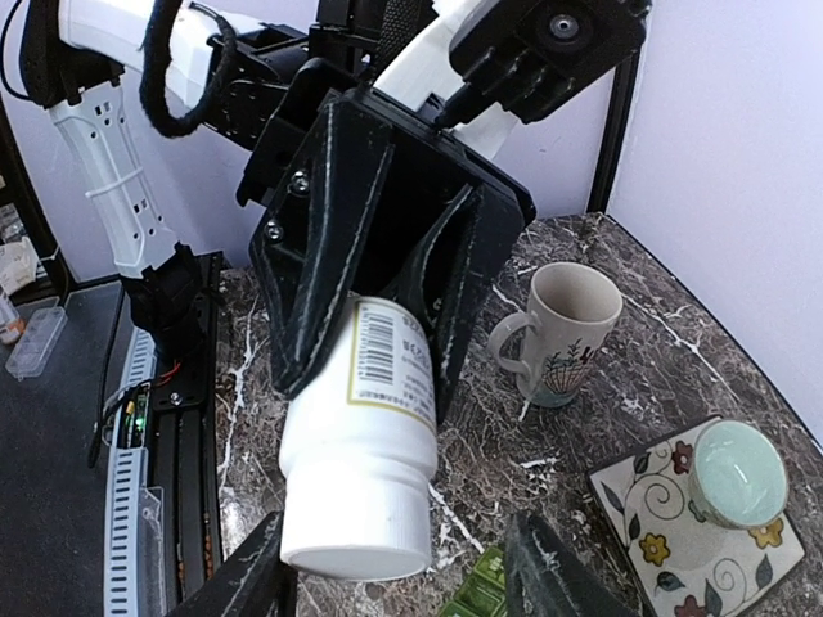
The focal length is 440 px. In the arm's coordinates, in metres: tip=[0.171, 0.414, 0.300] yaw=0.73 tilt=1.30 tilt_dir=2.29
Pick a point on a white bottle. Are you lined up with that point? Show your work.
White bottle: at (358, 449)
Going straight down, the gripper lands at: (401, 533)
Gap right in the image ≈ -0.008 m
Gap up in the image ≈ 0.005 m
Image right, in the arm's axes = (cos(yaw), sin(yaw)) = (cos(0.73), sin(0.73)) = (0.745, 0.667)
Image up, in the arm's axes = (-sin(yaw), cos(yaw)) = (-0.667, 0.745)
Move = gap right × image right + gap up × image up = -0.008 × (0.745, 0.667) + 0.005 × (-0.667, 0.745) = (-0.009, -0.002) m
Target = tip + move = (0.171, 0.414) + (-0.009, -0.002) = (0.162, 0.412) m
Distance to move = √((-0.009)² + (-0.002)²) = 0.009 m
Lined up (within 0.02 m)? 0.009 < 0.02, so yes
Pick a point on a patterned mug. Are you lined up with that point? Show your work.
Patterned mug: at (575, 305)
Going straight down, the gripper lands at: (401, 533)
Gap right in the image ≈ 0.182 m
Gap up in the image ≈ 0.289 m
Image right, in the arm's axes = (cos(yaw), sin(yaw)) = (cos(0.73), sin(0.73)) = (0.745, 0.667)
Image up, in the arm's axes = (-sin(yaw), cos(yaw)) = (-0.667, 0.745)
Move = gap right × image right + gap up × image up = 0.182 × (0.745, 0.667) + 0.289 × (-0.667, 0.745) = (-0.057, 0.337) m
Target = tip + move = (0.171, 0.414) + (-0.057, 0.337) = (0.114, 0.751) m
Distance to move = √((-0.057)² + 0.337²) = 0.342 m
Lined up (within 0.02 m)? 0.342 ≥ 0.02, so no
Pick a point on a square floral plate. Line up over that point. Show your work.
Square floral plate: at (698, 568)
Going straight down, the gripper lands at: (401, 533)
Gap right in the image ≈ 0.284 m
Gap up in the image ≈ 0.028 m, after correcting for the viewing angle (in raw pixels, the point is below the landing spot)
Image right, in the arm's axes = (cos(yaw), sin(yaw)) = (cos(0.73), sin(0.73)) = (0.745, 0.667)
Image up, in the arm's axes = (-sin(yaw), cos(yaw)) = (-0.667, 0.745)
Move = gap right × image right + gap up × image up = 0.284 × (0.745, 0.667) + 0.028 × (-0.667, 0.745) = (0.193, 0.210) m
Target = tip + move = (0.171, 0.414) + (0.193, 0.210) = (0.364, 0.624) m
Distance to move = √(0.193² + 0.210²) = 0.285 m
Lined up already (within 0.02 m)? 0.285 ≥ 0.02, so no
